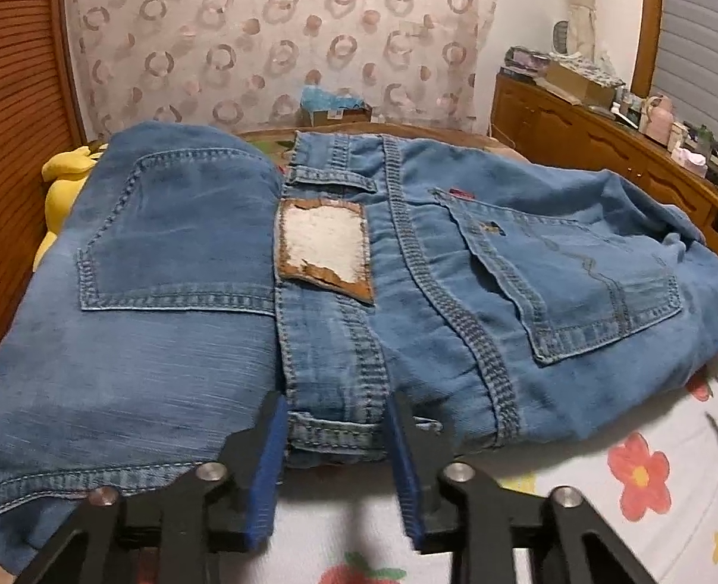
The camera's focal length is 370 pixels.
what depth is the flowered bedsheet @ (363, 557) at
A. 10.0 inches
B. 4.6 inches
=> B. 4.6 inches
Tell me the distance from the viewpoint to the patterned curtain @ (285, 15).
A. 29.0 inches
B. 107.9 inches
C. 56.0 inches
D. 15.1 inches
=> C. 56.0 inches
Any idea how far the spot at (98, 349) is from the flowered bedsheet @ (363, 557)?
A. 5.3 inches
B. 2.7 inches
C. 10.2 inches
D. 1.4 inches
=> A. 5.3 inches
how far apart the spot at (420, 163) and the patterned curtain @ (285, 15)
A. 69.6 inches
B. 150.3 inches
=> A. 69.6 inches
